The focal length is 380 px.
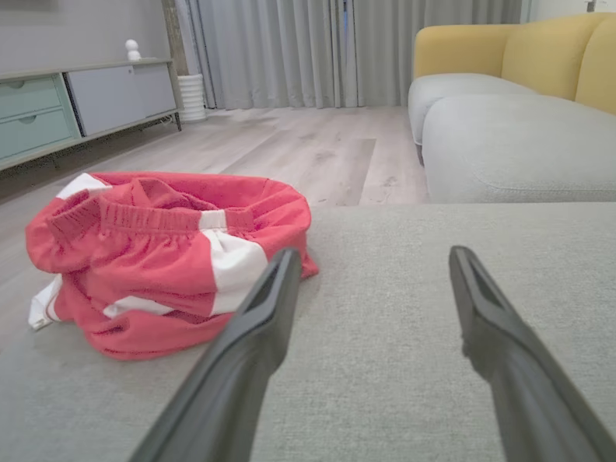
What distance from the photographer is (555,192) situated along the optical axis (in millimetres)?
563

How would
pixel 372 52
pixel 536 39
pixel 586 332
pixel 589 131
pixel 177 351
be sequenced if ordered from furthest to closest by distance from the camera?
pixel 372 52, pixel 536 39, pixel 589 131, pixel 177 351, pixel 586 332

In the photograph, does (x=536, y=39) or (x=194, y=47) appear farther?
(x=194, y=47)

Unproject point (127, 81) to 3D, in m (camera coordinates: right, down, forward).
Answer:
(-1.025, -0.862, 2.350)

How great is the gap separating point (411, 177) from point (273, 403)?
1.534 metres

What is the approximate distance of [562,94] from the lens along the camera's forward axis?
1.445 metres

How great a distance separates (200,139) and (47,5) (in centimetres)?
103.8

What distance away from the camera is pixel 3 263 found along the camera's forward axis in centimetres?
126.6

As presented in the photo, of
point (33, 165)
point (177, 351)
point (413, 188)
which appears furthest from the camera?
point (33, 165)

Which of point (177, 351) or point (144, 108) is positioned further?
point (144, 108)

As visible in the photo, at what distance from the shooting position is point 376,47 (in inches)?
131.69

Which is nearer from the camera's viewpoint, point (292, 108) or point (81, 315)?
point (81, 315)

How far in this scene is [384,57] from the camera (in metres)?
3.362

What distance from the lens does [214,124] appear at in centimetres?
311.0

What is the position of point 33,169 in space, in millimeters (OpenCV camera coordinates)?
(-1448, -326, 2241)

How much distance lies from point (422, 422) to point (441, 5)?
368.9 centimetres

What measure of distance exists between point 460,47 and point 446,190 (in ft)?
6.940

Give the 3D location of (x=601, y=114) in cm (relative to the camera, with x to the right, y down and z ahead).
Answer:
(85.4, -34.3, 97.7)

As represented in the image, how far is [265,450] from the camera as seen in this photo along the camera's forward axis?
19.5cm

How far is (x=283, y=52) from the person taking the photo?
3537 mm

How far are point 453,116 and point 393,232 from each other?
0.884m

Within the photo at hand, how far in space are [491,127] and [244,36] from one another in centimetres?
325.7

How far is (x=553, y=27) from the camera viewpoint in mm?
1607
